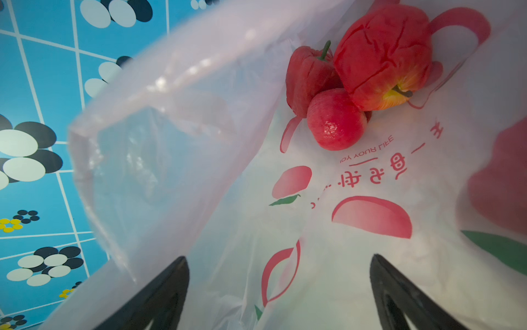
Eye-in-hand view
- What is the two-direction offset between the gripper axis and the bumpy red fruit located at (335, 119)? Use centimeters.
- 5.6 cm to the right / 4.1 cm up
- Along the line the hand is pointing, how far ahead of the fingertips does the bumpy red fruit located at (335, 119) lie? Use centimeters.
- 10.8 cm
